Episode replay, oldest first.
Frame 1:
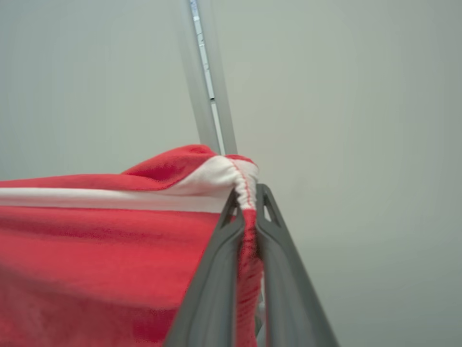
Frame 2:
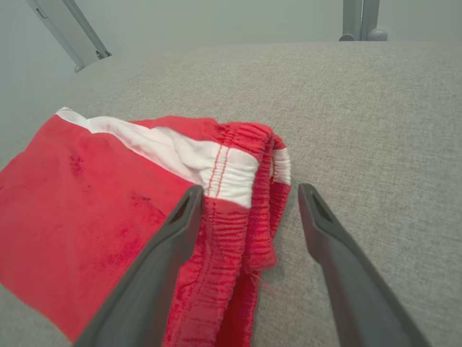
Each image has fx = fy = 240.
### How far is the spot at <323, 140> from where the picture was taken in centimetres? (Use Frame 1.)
From where the picture was taken, the spot at <323, 140> is about 44.2 centimetres away.

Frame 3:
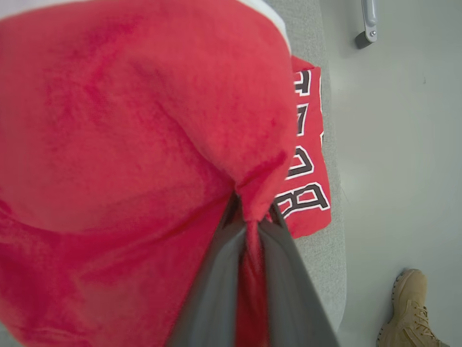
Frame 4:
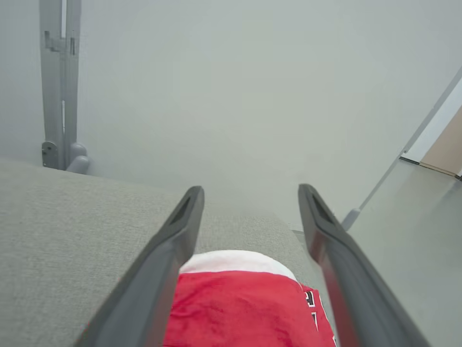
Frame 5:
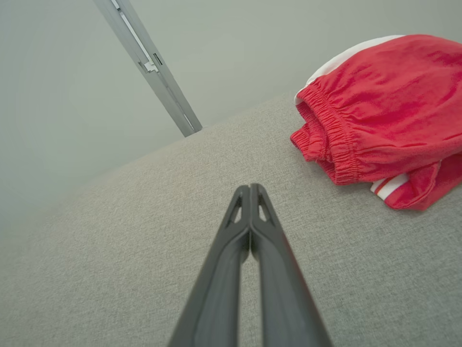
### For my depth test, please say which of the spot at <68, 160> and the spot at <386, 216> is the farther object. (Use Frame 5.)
When the spot at <68, 160> and the spot at <386, 216> are compared by camera distance, the farther is the spot at <68, 160>.

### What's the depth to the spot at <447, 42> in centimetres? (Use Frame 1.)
The distance from the camera to the spot at <447, 42> is 34.6 centimetres.

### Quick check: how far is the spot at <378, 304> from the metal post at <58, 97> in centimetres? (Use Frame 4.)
In the real scene, the spot at <378, 304> and the metal post at <58, 97> are separated by 72.6 centimetres, point to point.

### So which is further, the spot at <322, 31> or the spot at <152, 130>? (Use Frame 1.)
Comparing the spot at <152, 130> and the spot at <322, 31>, the more distant object is the spot at <152, 130>.

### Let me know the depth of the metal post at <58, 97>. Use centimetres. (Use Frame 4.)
The photo places the metal post at <58, 97> at a depth of 57.9 centimetres.

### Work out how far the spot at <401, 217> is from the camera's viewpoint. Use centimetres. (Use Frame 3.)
The photo places the spot at <401, 217> at a depth of 74.7 centimetres.

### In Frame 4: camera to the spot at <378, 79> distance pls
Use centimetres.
From the lens, the spot at <378, 79> is about 64.9 centimetres away.

